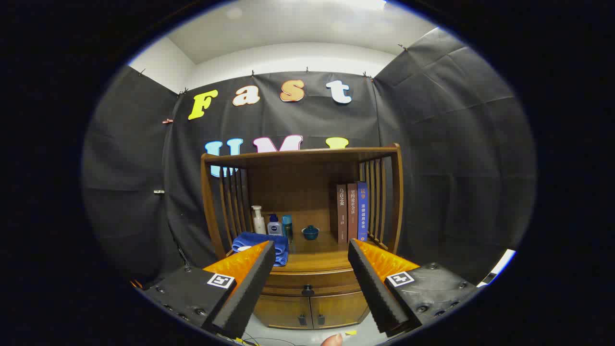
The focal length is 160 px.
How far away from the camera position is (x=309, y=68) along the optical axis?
108.5 cm

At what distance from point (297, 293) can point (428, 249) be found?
0.828 m

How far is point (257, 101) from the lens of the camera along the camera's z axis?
3.368ft

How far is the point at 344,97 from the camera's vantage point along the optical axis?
1.084 m

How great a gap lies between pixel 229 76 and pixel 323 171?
137.8cm

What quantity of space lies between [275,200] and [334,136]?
0.673 meters

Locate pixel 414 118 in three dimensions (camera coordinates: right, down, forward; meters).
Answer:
(0.681, -0.461, 0.799)

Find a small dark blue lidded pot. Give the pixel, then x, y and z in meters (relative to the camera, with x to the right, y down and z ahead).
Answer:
[310,232], at (-0.004, 0.243, 0.600)

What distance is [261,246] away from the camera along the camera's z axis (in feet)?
0.428

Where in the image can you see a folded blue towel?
(280, 246)

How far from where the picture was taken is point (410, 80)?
2.346ft

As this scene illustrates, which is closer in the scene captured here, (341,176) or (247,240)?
(247,240)

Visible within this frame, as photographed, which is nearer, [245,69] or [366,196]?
[366,196]

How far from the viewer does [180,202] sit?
90.3cm

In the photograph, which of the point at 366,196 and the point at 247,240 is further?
the point at 366,196

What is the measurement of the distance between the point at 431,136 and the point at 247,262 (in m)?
1.024

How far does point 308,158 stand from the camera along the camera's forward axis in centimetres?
48.3

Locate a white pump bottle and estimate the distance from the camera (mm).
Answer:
(258, 220), 575 mm

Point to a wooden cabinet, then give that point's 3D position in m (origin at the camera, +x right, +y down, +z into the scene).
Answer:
(307, 269), at (-0.010, 0.299, 0.388)

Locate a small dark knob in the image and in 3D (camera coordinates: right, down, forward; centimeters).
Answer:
(308, 290), at (-0.9, 38.1, 35.5)

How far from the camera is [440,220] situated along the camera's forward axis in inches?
24.70

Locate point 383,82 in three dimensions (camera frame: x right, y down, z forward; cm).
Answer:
(63.1, -96.3, 100.9)
